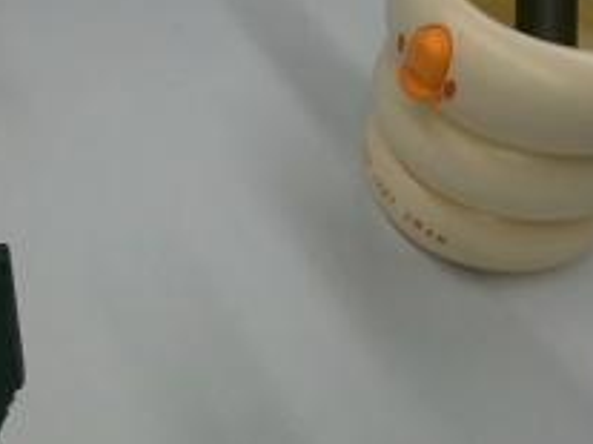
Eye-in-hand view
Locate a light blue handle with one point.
Not visible
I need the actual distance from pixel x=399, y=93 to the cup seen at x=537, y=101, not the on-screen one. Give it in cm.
About 4.9 centimeters
